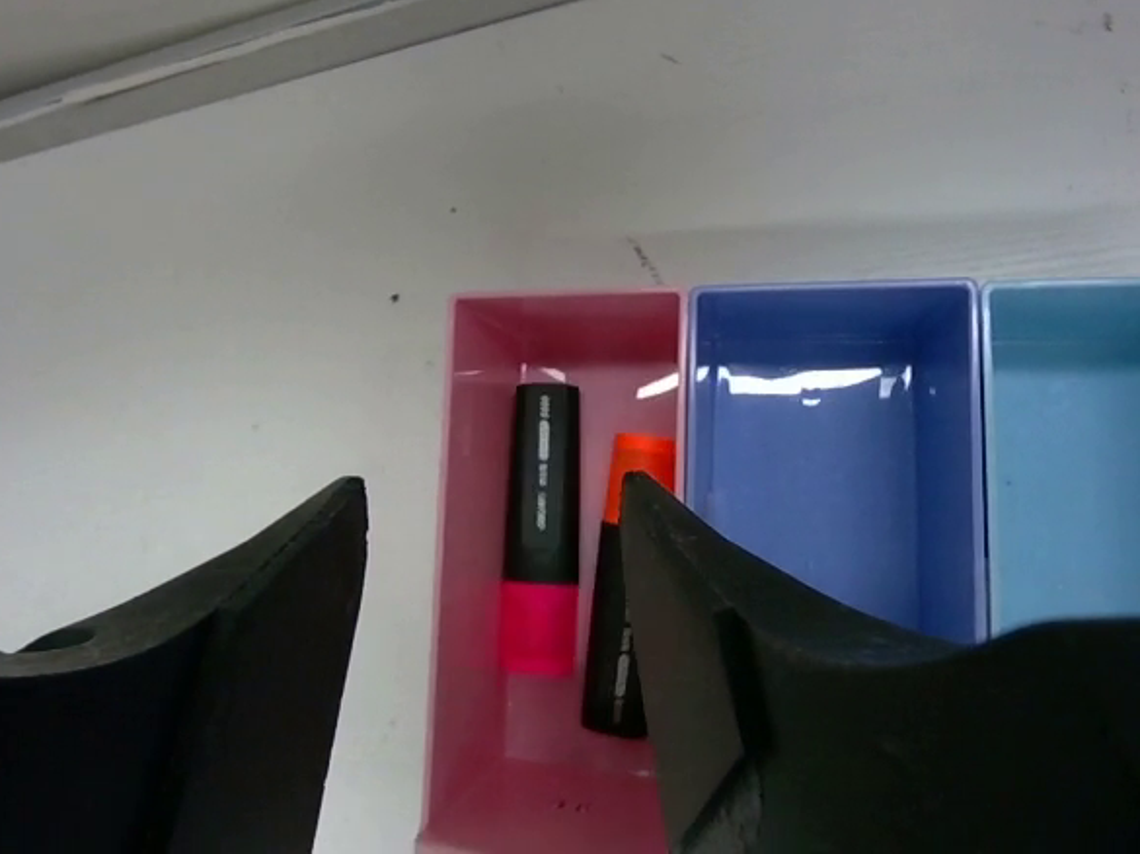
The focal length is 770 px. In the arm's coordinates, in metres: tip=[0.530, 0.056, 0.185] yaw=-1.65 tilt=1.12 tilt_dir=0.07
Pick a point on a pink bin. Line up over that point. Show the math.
Pink bin: at (523, 780)
Going straight down, the gripper lands at: (624, 525)
Offset right in the image ≈ -0.035 m
Offset up in the image ≈ -0.087 m
Image right, in the arm's axes = (cos(yaw), sin(yaw)) = (cos(-1.65), sin(-1.65)) = (-0.079, -0.997)
Image up, in the arm's axes = (-sin(yaw), cos(yaw)) = (0.997, -0.079)
Move = offset right * image right + offset up * image up = -0.035 * (-0.079, -0.997) + (-0.087) * (0.997, -0.079) = (-0.084, 0.042) m
New position = tip + move = (0.530, 0.056) + (-0.084, 0.042) = (0.446, 0.098) m
Distance to move = sqrt((-0.084)^2 + 0.042^2) = 0.094 m
Lined up before moving (within 0.02 m)? 0.094 >= 0.02, so no
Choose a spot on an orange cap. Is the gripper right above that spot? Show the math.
Orange cap: at (636, 453)
Going straight down, the gripper lands at: (624, 525)
Offset right in the image ≈ 0.009 m
Offset up in the image ≈ 0.024 m
Image right, in the arm's axes = (cos(yaw), sin(yaw)) = (cos(-1.65), sin(-1.65)) = (-0.079, -0.997)
Image up, in the arm's axes = (-sin(yaw), cos(yaw)) = (0.997, -0.079)
Move = offset right * image right + offset up * image up = 0.009 * (-0.079, -0.997) + 0.024 * (0.997, -0.079) = (0.023, -0.011) m
New position = tip + move = (0.530, 0.056) + (0.023, -0.011) = (0.553, 0.045) m
Distance to move = sqrt(0.023^2 + (-0.011)^2) = 0.025 m
Lined up (within 0.02 m)? 0.025 >= 0.02, so no
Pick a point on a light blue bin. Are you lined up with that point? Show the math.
Light blue bin: at (1059, 338)
Going straight down, the gripper lands at: (624, 525)
Offset right in the image ≈ 0.143 m
Offset up in the image ≈ 0.054 m
Image right, in the arm's axes = (cos(yaw), sin(yaw)) = (cos(-1.65), sin(-1.65)) = (-0.079, -0.997)
Image up, in the arm's axes = (-sin(yaw), cos(yaw)) = (0.997, -0.079)
Move = offset right * image right + offset up * image up = 0.143 * (-0.079, -0.997) + 0.054 * (0.997, -0.079) = (0.043, -0.147) m
New position = tip + move = (0.530, 0.056) + (0.043, -0.147) = (0.573, -0.091) m
Distance to move = sqrt(0.043^2 + (-0.147)^2) = 0.153 m
Lined up (within 0.02 m)? 0.153 >= 0.02, so no
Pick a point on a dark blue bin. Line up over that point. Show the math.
Dark blue bin: at (835, 445)
Going straight down, the gripper lands at: (624, 525)
Offset right in the image ≈ 0.075 m
Offset up in the image ≈ 0.026 m
Image right, in the arm's axes = (cos(yaw), sin(yaw)) = (cos(-1.65), sin(-1.65)) = (-0.079, -0.997)
Image up, in the arm's axes = (-sin(yaw), cos(yaw)) = (0.997, -0.079)
Move = offset right * image right + offset up * image up = 0.075 * (-0.079, -0.997) + 0.026 * (0.997, -0.079) = (0.020, -0.077) m
New position = tip + move = (0.530, 0.056) + (0.020, -0.077) = (0.550, -0.021) m
Distance to move = sqrt(0.020^2 + (-0.077)^2) = 0.080 m
Lined up before moving (within 0.02 m)? 0.080 >= 0.02, so no
